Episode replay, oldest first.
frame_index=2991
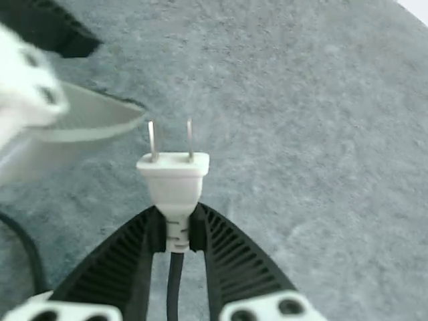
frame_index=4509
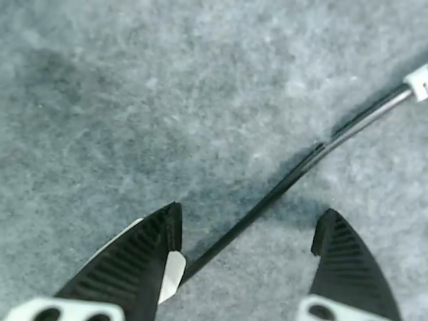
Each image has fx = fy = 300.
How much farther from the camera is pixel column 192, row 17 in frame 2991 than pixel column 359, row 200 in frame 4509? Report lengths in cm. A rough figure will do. 16 centimeters
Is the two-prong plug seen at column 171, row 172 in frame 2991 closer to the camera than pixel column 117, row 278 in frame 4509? no
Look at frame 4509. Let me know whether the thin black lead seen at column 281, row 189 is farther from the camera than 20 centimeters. no
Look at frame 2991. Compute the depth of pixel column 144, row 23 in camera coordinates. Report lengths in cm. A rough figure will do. 27 centimeters
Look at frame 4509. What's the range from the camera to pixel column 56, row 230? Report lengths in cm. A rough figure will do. 17 centimeters
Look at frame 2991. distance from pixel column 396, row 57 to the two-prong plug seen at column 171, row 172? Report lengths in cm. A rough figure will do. 31 centimeters
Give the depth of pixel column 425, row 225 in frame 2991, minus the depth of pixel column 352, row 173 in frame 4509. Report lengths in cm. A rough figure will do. 13 centimeters
